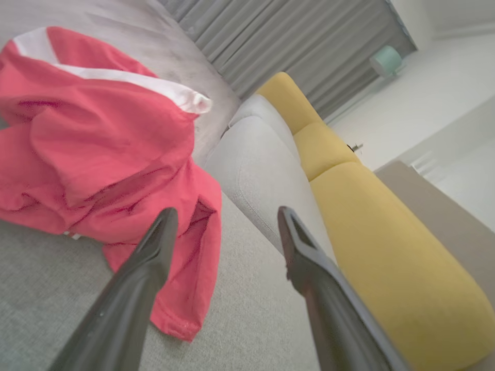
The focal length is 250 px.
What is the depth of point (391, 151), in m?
1.84
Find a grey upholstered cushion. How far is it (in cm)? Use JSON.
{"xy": [256, 170], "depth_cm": 77.2}
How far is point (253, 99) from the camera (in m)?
2.24
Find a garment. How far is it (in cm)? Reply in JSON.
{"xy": [79, 171], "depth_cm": 14.3}
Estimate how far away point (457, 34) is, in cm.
242.1
